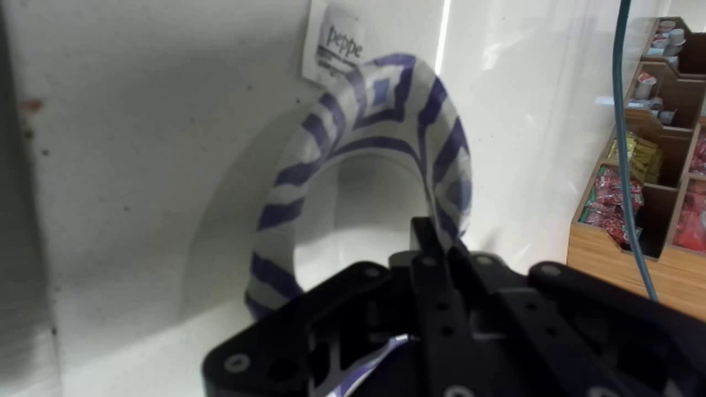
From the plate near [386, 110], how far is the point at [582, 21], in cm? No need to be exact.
It comes to 36 centimeters.
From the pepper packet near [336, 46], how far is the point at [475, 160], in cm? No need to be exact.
It comes to 16 centimeters.
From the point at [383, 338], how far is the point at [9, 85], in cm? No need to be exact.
It comes to 11 centimeters.
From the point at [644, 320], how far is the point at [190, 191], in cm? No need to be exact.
It comes to 12 centimeters.
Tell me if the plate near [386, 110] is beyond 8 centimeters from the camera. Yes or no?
Yes.
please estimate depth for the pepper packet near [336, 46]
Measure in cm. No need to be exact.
Close to 14 centimeters.
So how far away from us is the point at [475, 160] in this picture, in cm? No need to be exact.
It's roughly 27 centimeters from the lens.
